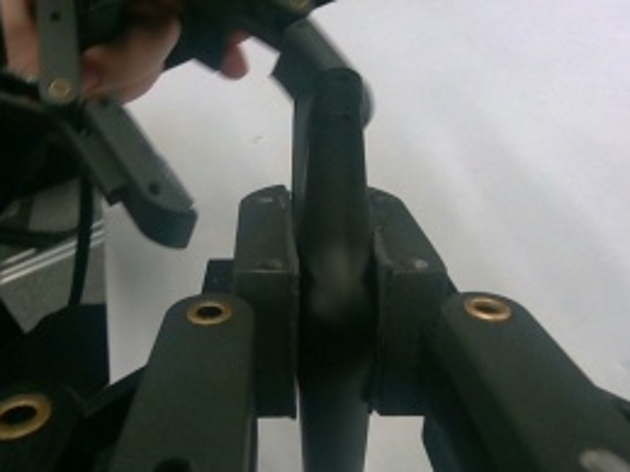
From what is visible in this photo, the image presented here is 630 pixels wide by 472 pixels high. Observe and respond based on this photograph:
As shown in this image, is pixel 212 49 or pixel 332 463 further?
pixel 212 49

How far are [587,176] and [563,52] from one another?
118 mm

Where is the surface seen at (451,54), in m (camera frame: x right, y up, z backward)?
(0.102, 0.137, -0.408)

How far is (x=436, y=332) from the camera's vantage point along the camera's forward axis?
0.252 feet

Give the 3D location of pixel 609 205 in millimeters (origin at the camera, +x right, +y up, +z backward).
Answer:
(157, 16, -294)

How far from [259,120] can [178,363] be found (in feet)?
1.210

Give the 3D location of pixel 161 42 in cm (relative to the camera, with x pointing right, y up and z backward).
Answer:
(-5.8, 7.3, -19.5)

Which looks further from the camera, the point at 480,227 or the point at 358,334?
the point at 480,227

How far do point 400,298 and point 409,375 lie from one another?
14 millimetres

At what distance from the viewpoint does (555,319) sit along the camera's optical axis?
0.261 metres

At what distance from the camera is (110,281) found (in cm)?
34.9

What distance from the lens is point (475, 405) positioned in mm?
64

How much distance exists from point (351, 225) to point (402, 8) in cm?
43.1

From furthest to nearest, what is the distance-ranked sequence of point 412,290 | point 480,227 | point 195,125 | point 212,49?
point 195,125, point 480,227, point 212,49, point 412,290

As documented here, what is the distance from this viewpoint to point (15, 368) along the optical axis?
1.175ft

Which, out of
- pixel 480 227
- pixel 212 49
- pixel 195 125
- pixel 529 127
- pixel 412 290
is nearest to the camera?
pixel 412 290

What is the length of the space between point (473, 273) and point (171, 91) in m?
0.324

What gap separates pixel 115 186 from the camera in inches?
5.20

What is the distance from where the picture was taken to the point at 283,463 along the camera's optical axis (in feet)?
0.811

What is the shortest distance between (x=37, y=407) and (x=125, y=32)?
0.540 ft

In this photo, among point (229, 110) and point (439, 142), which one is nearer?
point (439, 142)

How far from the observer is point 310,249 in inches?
3.45

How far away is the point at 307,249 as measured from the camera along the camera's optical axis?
0.088m
